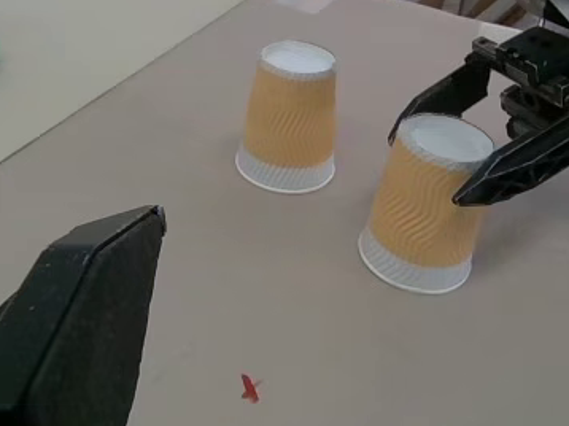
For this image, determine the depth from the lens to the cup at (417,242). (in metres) 0.344 metres.
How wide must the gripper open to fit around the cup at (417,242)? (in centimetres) 5.9 centimetres.
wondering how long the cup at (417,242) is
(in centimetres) 10.0 centimetres.
